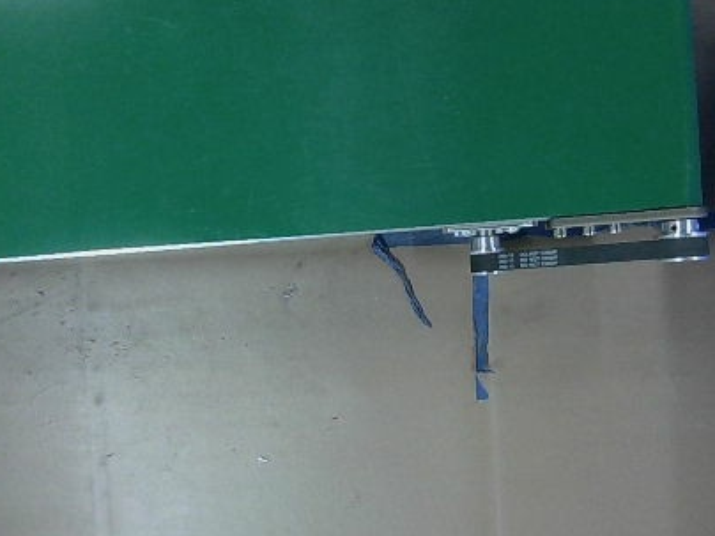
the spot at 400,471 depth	20.0 in
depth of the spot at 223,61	17.4 in
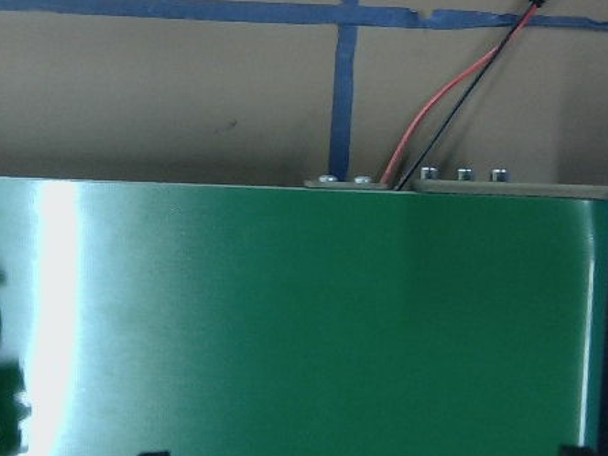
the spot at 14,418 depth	10.5 in
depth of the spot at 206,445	10.3 in
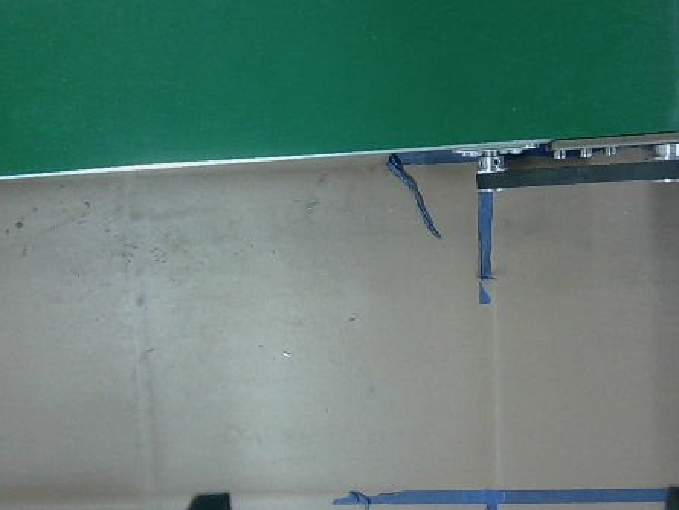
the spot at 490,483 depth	19.5 in
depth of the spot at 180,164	16.8 in
